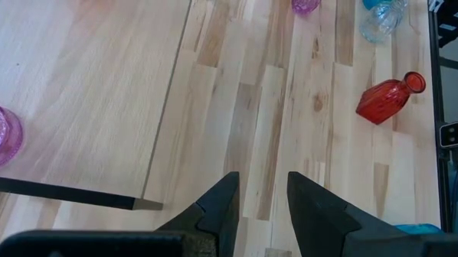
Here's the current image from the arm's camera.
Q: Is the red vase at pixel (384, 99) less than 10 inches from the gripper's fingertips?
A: No.
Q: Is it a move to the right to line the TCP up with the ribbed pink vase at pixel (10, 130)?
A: No.
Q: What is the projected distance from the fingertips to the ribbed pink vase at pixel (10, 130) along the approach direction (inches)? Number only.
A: 4.6
